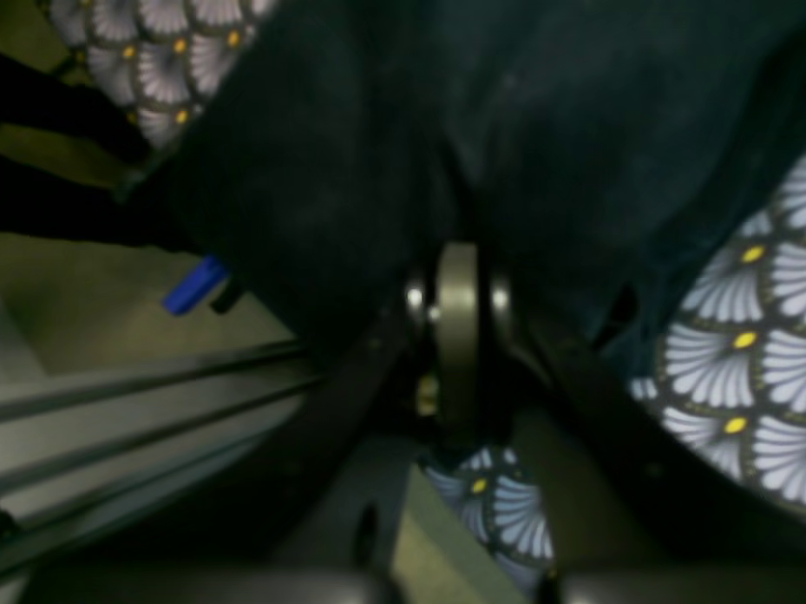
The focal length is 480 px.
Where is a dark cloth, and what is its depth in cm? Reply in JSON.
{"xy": [572, 131], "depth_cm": 14.5}
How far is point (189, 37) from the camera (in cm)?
19.3
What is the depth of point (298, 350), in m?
0.36
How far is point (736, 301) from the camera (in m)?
0.14
